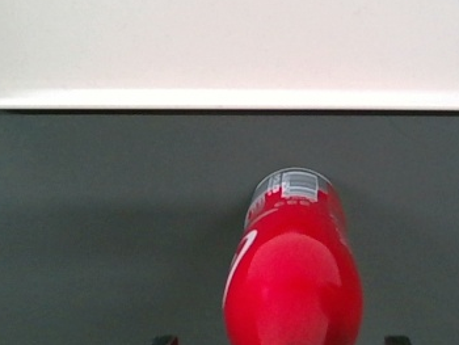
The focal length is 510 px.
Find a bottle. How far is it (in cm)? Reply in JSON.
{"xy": [293, 287], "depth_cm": 15.8}
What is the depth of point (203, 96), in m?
0.27
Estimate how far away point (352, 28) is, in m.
0.26
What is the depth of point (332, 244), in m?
0.18
